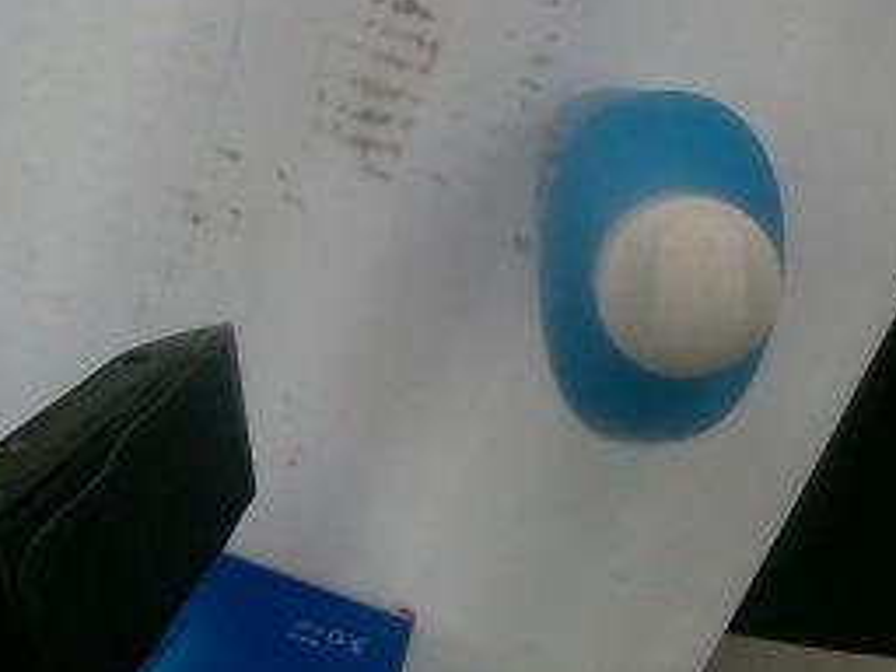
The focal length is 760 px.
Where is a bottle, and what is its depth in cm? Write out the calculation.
Pixel: (579, 313)
Endpoints: (661, 92), (661, 439)
Size in pixels = 439 - 92 = 347 px
Real size ≈ 7.6 cm
Depth = focal length × real size / size in pixels = 760 × 7.6 / 347 = 16.6 cm
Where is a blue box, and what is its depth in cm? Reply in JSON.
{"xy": [271, 649], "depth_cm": 31.5}
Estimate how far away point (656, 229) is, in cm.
12.9
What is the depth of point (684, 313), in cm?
12.9
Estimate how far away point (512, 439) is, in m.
0.344
